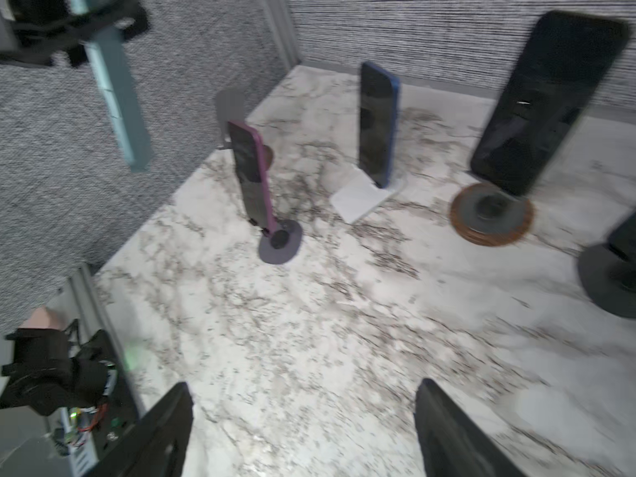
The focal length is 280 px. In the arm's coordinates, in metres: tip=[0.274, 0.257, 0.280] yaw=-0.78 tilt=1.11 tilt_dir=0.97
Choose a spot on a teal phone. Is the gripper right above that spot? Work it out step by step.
Teal phone: pixel (118, 94)
Going straight down, the gripper lands at: (379, 429)
Error right in the image: about -0.128 m
Error up in the image: about 0.191 m
Image right, in the arm's axes = (cos(yaw), sin(yaw)) = (cos(-0.78), sin(-0.78)) = (0.711, -0.703)
Image up, in the arm's axes = (-sin(yaw), cos(yaw)) = (0.703, 0.711)
Move = error right * image right + error up * image up = -0.128 * (0.711, -0.703) + 0.191 * (0.703, 0.711) = (0.043, 0.226) m
Target = tip + move = (0.274, 0.257) + (0.043, 0.226) = (0.317, 0.483) m
Length of the move = sqrt(0.043^2 + 0.226^2) = 0.230 m
Lined up (within 0.02 m)? 0.230 >= 0.02, so no
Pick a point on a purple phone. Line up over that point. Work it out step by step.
Purple phone: pixel (254, 172)
Going straight down, the gripper lands at: (379, 429)
Error right in the image: about -0.098 m
Error up in the image: about 0.258 m
Image right, in the arm's axes = (cos(yaw), sin(yaw)) = (cos(-0.78), sin(-0.78)) = (0.711, -0.703)
Image up, in the arm's axes = (-sin(yaw), cos(yaw)) = (0.703, 0.711)
Move = error right * image right + error up * image up = -0.098 * (0.711, -0.703) + 0.258 * (0.703, 0.711) = (0.112, 0.252) m
Target = tip + move = (0.274, 0.257) + (0.112, 0.252) = (0.386, 0.509) m
Length of the move = sqrt(0.112^2 + 0.252^2) = 0.276 m
Lined up already (within 0.02 m)? 0.276 >= 0.02, so no
